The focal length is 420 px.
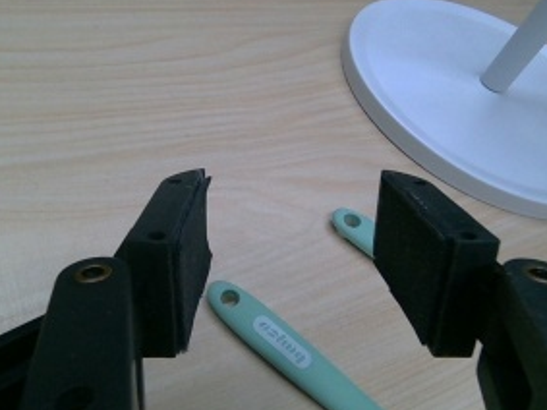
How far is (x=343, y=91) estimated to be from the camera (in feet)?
0.859

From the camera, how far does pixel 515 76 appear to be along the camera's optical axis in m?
0.277

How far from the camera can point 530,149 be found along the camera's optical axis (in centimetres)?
25.7

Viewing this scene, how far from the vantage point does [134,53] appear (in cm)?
23.5

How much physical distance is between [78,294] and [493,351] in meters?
0.073

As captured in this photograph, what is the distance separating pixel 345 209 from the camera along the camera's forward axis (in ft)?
0.646

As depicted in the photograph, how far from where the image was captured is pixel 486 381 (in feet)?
0.251

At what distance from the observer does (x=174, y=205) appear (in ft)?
0.295

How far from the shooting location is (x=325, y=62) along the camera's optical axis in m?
0.276

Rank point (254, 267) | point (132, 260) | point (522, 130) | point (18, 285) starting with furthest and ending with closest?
1. point (522, 130)
2. point (254, 267)
3. point (18, 285)
4. point (132, 260)

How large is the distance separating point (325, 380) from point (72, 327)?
109 millimetres

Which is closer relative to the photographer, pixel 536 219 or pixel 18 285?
pixel 18 285

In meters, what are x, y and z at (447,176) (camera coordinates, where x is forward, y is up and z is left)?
(0.232, 0.015, -0.095)

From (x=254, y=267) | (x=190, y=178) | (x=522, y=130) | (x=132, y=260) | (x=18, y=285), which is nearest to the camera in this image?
(x=132, y=260)

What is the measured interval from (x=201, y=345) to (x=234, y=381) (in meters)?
0.017

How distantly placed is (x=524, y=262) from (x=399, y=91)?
0.200 metres

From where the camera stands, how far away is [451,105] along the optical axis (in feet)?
0.861

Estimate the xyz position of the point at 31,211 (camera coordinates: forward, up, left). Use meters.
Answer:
(0.165, -0.003, 0.097)

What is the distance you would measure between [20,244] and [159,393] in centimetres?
7.7

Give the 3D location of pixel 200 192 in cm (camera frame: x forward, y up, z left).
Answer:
(10.1, 0.3, 1.8)

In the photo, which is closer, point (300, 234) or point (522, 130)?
point (300, 234)

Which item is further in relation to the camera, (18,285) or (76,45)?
(76,45)

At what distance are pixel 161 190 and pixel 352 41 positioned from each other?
0.220 meters
